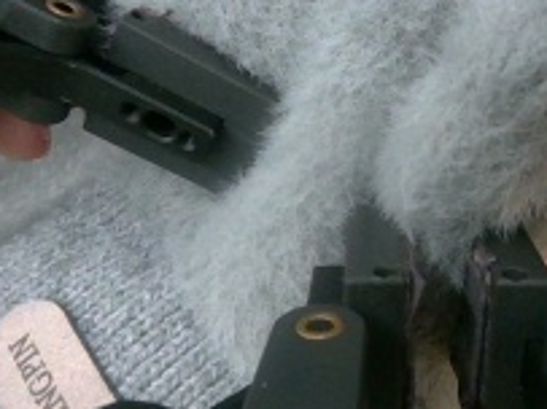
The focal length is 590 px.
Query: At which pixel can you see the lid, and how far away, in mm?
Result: The camera can't see the lid from here.
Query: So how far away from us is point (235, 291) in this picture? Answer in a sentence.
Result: That's 115 millimetres.
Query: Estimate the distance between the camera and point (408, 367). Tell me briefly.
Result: Close to 79 millimetres.
